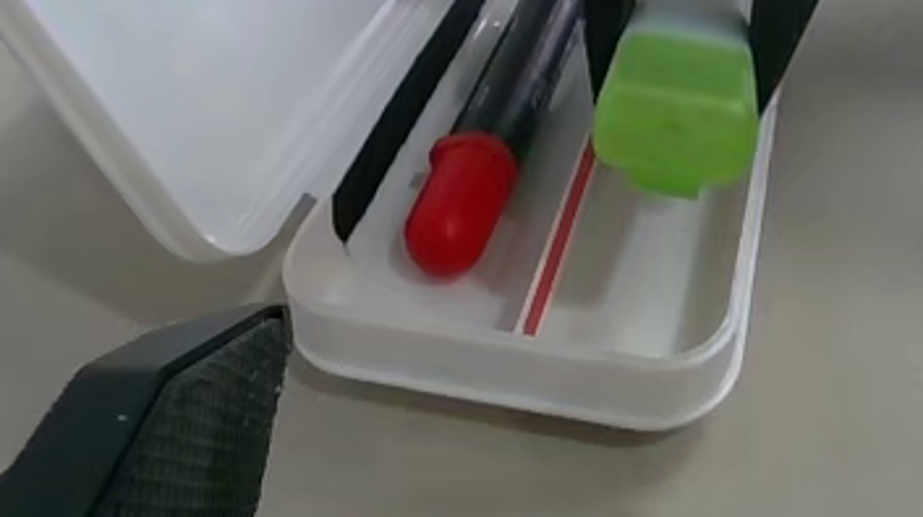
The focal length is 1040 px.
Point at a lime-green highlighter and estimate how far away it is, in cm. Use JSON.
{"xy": [681, 92], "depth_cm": 18.1}
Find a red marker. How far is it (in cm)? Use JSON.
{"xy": [477, 160], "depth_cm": 21.4}
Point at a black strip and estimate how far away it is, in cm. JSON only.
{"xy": [401, 113], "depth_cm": 23.2}
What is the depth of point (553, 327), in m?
0.203
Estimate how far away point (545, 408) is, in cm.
17.4
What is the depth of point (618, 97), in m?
0.185
